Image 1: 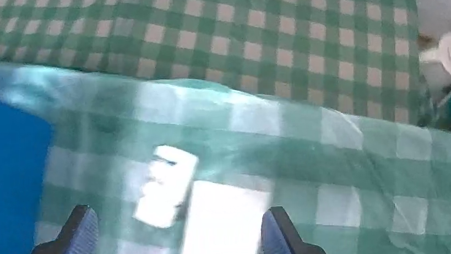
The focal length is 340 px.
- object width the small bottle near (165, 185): 1 inch
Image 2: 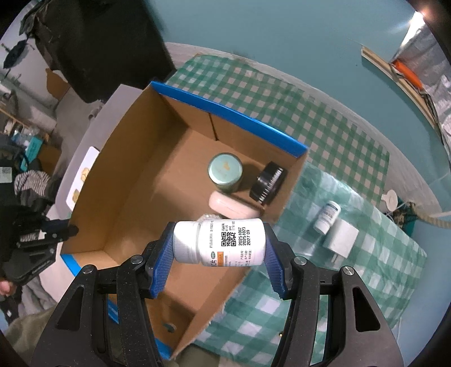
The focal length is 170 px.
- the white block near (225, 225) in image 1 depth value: 8 inches
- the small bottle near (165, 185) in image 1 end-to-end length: 2 inches
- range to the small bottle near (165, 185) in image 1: 8 inches
